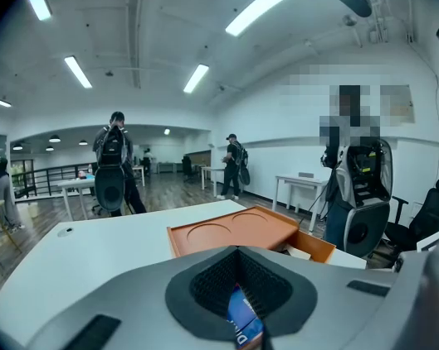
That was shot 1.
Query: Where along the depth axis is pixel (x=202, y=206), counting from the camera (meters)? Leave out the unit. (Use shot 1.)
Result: 0.57
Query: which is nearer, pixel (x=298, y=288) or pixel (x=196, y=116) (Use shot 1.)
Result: pixel (x=298, y=288)
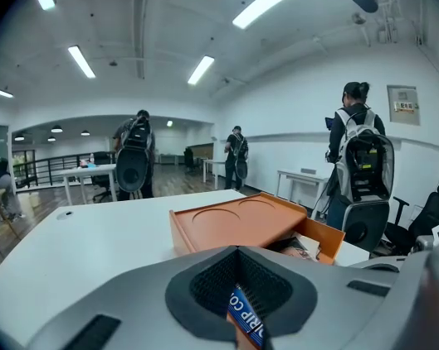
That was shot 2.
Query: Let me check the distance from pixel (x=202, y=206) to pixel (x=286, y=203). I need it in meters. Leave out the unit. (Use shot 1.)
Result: 2.38
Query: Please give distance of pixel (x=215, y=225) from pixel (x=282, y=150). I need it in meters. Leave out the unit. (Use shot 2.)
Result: 2.74
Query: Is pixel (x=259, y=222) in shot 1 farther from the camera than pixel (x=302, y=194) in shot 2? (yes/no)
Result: No.
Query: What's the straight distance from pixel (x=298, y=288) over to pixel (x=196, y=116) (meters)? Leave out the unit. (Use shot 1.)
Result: 5.06
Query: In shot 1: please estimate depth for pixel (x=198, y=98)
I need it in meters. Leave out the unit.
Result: 4.13
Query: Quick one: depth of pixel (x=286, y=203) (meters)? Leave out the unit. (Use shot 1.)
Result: 2.36
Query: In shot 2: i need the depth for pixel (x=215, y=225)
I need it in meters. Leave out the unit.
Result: 0.19
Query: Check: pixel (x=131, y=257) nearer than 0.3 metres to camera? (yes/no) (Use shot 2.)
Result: Yes.
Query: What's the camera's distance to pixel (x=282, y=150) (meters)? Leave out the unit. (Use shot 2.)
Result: 2.48
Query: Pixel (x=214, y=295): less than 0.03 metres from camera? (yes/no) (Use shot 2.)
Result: No.
